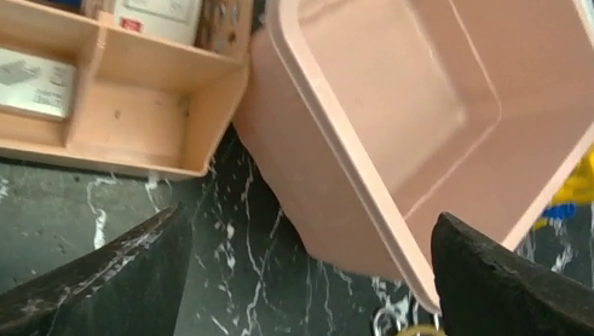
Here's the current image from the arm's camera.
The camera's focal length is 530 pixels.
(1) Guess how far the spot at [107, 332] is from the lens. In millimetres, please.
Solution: I'd estimate 92 millimetres.
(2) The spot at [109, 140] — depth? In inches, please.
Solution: 13.5 inches, roughly.
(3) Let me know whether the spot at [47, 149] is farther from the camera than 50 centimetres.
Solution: no
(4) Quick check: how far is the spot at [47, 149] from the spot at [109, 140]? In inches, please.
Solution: approx 2.3 inches
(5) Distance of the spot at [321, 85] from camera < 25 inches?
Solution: yes
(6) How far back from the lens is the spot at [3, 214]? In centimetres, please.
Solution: That's 30.9 centimetres.
